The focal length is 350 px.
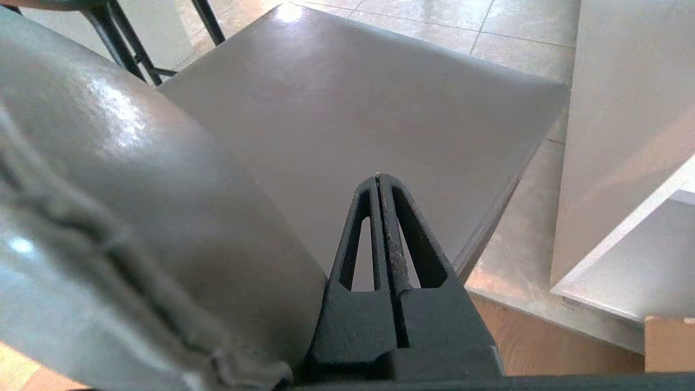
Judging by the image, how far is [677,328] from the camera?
64.8cm

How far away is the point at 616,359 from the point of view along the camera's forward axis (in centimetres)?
72.5

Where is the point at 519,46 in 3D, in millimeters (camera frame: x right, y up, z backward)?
(763, 677, -1563)

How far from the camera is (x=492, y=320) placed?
2.627ft

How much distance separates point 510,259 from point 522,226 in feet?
0.39

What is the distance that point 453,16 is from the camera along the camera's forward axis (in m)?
1.78

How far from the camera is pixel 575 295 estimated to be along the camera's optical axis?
810 mm

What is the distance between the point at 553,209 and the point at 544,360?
427 mm

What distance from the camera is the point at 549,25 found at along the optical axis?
165.8 cm

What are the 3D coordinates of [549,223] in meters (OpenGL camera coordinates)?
(0.546, -0.074, -0.950)

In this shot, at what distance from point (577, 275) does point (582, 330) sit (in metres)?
0.12

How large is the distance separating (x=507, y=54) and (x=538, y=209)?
0.88 m

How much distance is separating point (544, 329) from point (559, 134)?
2.277 feet

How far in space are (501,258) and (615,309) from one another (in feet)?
0.85

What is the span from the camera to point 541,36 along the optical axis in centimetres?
159.7

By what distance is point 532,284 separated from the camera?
2.764 ft

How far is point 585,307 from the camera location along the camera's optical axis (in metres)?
0.80

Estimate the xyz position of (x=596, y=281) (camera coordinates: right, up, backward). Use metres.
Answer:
(0.587, -0.201, -0.821)
